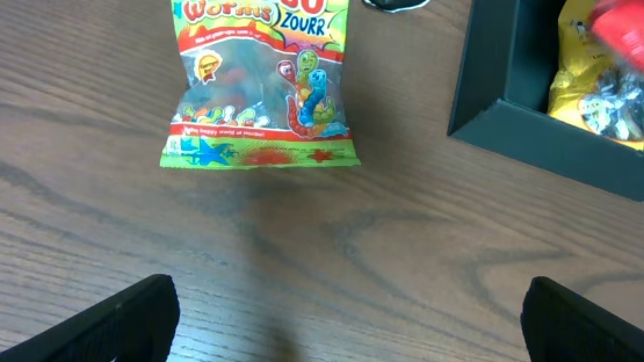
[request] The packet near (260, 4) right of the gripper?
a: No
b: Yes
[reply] a
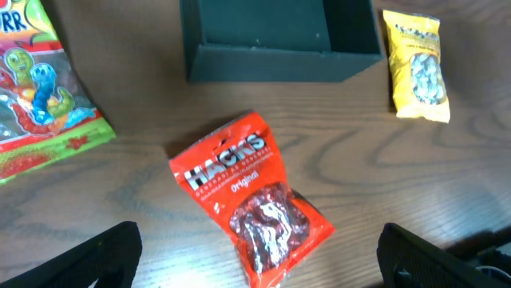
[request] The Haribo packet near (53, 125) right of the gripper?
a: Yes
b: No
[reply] b
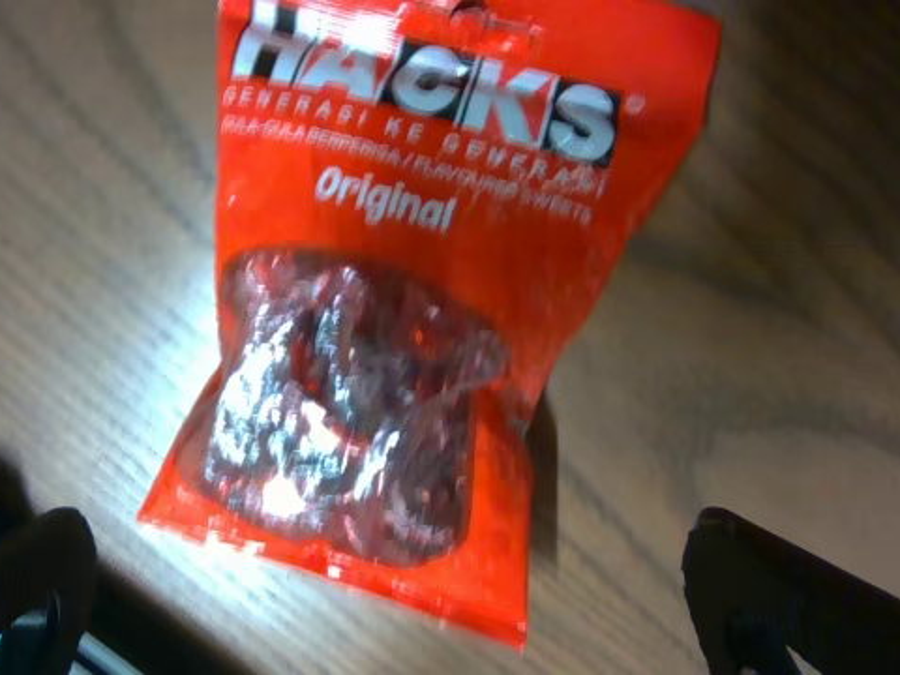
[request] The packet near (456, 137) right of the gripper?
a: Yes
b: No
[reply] a
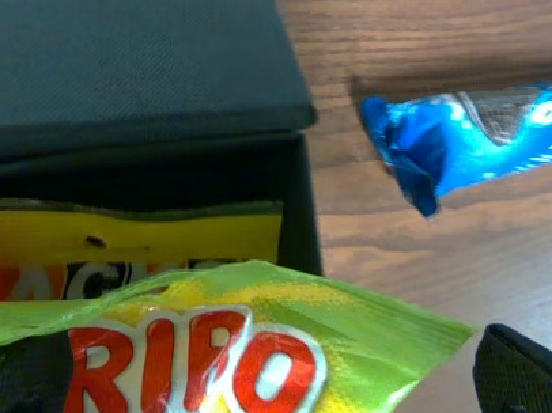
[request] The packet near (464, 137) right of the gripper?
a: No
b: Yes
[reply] b
